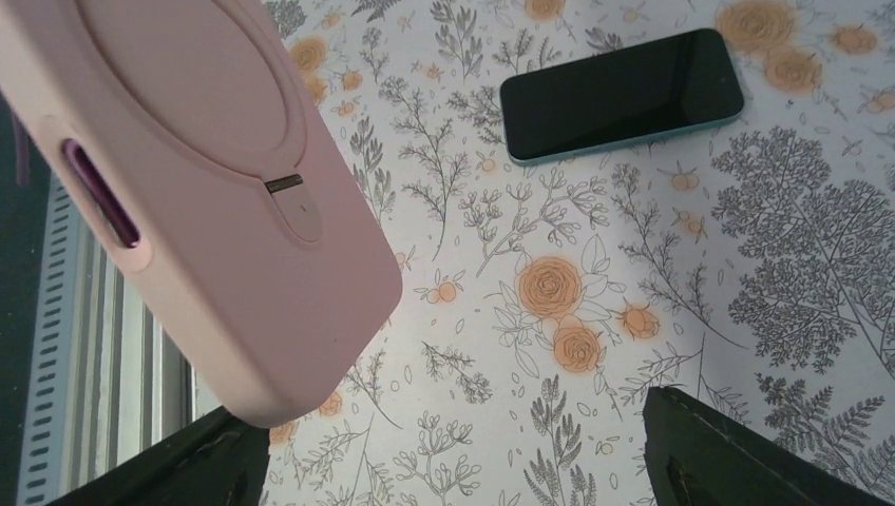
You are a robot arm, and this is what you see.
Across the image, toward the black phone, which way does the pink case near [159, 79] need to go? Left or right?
right
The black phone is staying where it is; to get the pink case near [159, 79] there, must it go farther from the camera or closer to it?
farther
